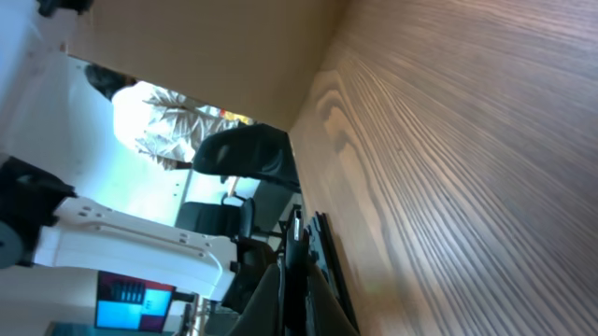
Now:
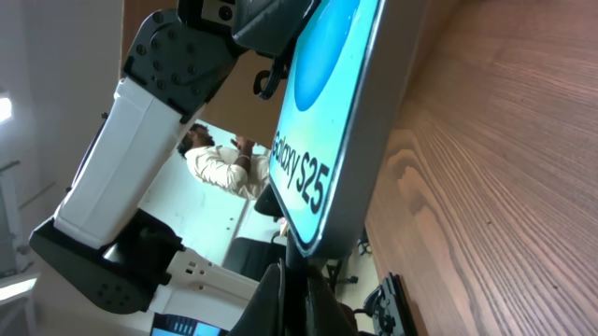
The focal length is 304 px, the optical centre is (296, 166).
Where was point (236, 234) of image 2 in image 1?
[185, 199]
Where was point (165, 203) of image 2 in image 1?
[100, 174]
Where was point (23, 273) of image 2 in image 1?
out of view
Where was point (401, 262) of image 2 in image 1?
[327, 201]
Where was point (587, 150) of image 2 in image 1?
[478, 65]
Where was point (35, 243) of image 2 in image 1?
moved
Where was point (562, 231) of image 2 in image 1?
[455, 146]
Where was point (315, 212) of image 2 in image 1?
moved
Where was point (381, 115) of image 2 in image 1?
moved
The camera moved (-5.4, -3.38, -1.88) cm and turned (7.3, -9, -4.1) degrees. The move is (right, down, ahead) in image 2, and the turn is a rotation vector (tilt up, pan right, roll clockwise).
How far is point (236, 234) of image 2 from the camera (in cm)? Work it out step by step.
Same point in image 1: (185, 199)
Lens distortion: small
Without the rotation = (185, 199) rotated by (-7.3, 9, 4.1) degrees = (232, 230)
Disparity in x = 232 - 236 = -4 px, too small to triangulate
Depth ≈ 316.0 cm
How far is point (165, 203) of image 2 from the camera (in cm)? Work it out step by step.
Same point in image 1: (100, 174)
Lens distortion: small
Without the rotation = (100, 174) rotated by (-7.3, 9, 4.1) degrees = (159, 199)
Disparity in x = 159 - 165 = -6 px, too small to triangulate
Depth ≈ 314.8 cm
